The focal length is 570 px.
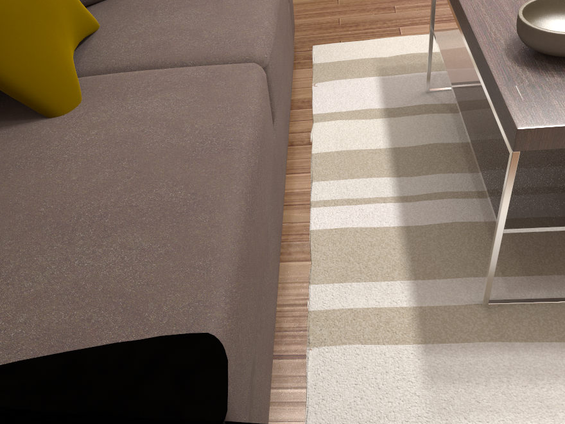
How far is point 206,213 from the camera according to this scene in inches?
41.5

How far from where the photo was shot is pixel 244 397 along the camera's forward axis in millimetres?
969

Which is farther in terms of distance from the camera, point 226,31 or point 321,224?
point 321,224

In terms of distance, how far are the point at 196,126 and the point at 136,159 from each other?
17 centimetres

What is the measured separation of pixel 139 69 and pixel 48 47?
27 cm

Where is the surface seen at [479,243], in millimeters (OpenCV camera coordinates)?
(574, 93, 1677)

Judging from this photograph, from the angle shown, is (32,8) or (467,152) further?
(467,152)

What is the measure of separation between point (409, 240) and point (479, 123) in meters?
0.40

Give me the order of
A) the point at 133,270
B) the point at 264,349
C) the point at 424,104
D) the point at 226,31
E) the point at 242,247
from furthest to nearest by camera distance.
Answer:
the point at 424,104 > the point at 226,31 > the point at 264,349 > the point at 242,247 > the point at 133,270

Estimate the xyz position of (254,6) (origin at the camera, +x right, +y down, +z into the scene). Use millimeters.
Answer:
(-87, -639, 1784)

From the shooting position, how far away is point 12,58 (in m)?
1.30

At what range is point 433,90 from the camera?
232 centimetres

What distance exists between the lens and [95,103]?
140 centimetres

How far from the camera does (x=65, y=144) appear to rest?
4.09ft

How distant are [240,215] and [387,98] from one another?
56.4 inches

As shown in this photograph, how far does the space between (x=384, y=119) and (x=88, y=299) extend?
156 cm

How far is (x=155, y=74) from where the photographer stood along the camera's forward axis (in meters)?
1.50

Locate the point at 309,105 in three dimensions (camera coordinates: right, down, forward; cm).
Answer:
(11, -44, 237)

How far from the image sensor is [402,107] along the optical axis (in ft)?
7.44

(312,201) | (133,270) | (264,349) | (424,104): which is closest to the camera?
(133,270)

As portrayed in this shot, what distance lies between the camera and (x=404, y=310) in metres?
1.52

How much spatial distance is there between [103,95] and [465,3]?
102cm
